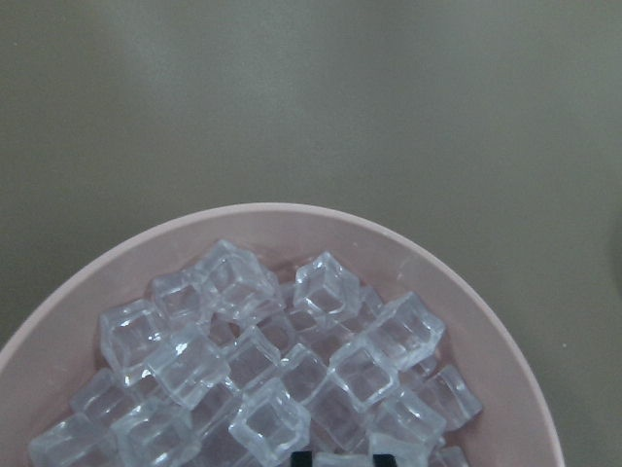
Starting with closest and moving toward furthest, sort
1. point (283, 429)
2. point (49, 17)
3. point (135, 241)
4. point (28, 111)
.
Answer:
1. point (135, 241)
2. point (283, 429)
3. point (28, 111)
4. point (49, 17)

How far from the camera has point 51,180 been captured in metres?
0.26

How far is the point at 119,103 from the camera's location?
0.28 m

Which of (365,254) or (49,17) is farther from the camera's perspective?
(49,17)

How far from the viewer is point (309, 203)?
0.29 m

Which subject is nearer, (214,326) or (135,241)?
(135,241)

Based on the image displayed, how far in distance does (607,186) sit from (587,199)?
0.03 m

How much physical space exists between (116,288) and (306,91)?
0.674ft

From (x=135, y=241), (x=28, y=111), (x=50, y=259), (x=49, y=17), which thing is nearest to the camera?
(x=135, y=241)

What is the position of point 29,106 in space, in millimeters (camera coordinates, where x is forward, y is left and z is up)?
(268, 168, 77)

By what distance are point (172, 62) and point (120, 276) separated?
0.19 meters

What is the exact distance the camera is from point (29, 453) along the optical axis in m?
0.16

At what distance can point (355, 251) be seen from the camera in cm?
19.1

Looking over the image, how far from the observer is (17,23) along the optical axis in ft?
0.93

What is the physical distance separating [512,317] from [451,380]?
0.398ft

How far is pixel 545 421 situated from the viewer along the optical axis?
0.542 ft

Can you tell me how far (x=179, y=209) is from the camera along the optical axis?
10.56 inches

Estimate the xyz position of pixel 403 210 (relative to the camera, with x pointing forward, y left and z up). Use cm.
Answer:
(30.3, -6.2, 1.7)

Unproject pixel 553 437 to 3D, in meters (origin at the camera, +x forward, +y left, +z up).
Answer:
(0.164, -0.088, -0.073)

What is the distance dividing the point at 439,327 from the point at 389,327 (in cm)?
2.1

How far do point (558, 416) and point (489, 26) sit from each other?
30.9cm

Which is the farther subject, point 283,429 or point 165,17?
point 165,17

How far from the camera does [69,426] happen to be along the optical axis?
166 mm
